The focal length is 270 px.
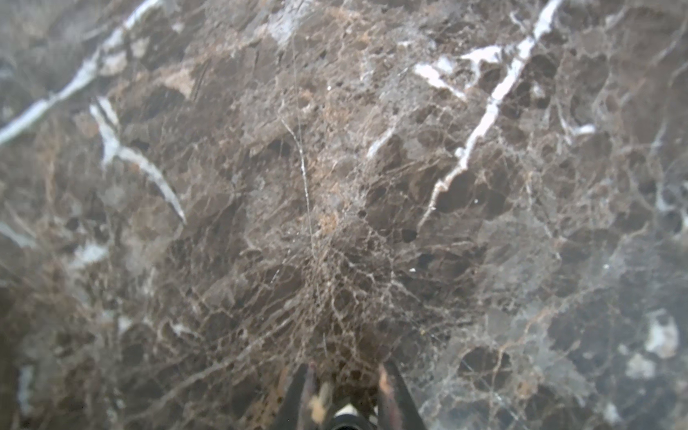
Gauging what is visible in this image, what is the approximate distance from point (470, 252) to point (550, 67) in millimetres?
95

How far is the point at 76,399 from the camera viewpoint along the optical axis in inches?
3.86

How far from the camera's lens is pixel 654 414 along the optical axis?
0.315ft

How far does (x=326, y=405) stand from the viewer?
9.7 centimetres

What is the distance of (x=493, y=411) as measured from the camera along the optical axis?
0.317ft

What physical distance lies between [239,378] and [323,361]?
0.102 ft

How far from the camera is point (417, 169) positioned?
4.69 inches

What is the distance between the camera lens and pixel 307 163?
120 millimetres

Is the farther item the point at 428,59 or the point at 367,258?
the point at 428,59

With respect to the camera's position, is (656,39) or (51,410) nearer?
(51,410)

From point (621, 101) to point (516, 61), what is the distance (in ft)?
0.164

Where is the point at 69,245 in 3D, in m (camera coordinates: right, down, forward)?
(-0.111, 0.012, 0.112)

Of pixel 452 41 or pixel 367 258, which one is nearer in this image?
pixel 367 258

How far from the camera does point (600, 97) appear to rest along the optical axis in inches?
5.02

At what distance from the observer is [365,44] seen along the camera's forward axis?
5.32 inches

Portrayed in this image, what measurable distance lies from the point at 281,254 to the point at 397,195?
0.173 feet

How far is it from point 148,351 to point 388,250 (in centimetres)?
9.7

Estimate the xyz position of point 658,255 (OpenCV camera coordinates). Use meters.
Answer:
(0.128, 0.016, 0.109)

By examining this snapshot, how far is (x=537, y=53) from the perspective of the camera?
0.438ft

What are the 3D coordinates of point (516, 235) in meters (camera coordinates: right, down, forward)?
(0.071, 0.008, 0.112)

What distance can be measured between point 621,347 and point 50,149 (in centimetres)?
24.6
